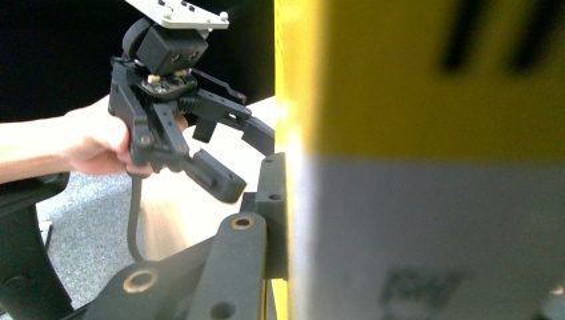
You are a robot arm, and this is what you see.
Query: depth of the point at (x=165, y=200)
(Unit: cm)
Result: Close to 36.5 cm.
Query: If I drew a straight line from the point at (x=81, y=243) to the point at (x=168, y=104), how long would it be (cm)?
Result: I get 139.3 cm.
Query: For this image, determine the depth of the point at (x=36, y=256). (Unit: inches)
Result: Approximately 15.3 in.
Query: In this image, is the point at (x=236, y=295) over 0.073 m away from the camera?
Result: No.
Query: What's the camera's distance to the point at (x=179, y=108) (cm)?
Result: It's 23.7 cm away.
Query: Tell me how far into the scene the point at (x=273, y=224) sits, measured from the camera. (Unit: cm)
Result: It's about 8.2 cm away.
